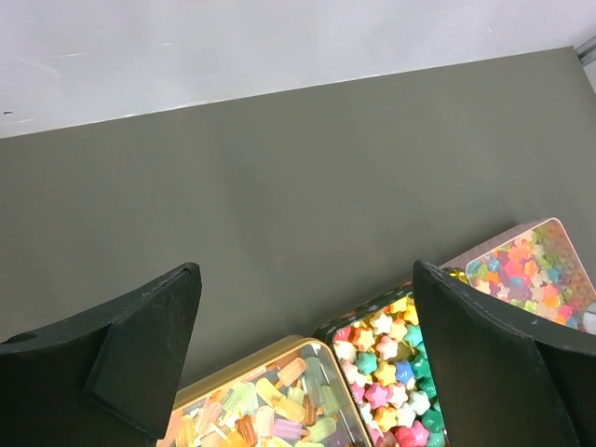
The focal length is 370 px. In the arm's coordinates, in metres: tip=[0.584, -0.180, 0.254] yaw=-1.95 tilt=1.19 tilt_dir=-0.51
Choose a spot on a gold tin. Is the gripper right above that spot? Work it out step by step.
Gold tin: at (282, 396)
Going straight down, the gripper lands at: (236, 308)
Error right in the image ≈ 0.048 m
Error up in the image ≈ -0.081 m
Image right, in the arm's axes = (cos(yaw), sin(yaw)) = (cos(-1.95), sin(-1.95)) = (-0.370, -0.929)
Image up, in the arm's axes = (-sin(yaw), cos(yaw)) = (0.929, -0.370)
Move = error right × image right + error up × image up = 0.048 × (-0.370, -0.929) + (-0.081) × (0.929, -0.370) = (-0.093, -0.015) m
Target = tip + move = (0.584, -0.180) + (-0.093, -0.015) = (0.491, -0.195) m
Distance to move = √((-0.093)² + (-0.015)²) = 0.094 m
Lined up (within 0.02 m)? 0.094 ≥ 0.02, so no
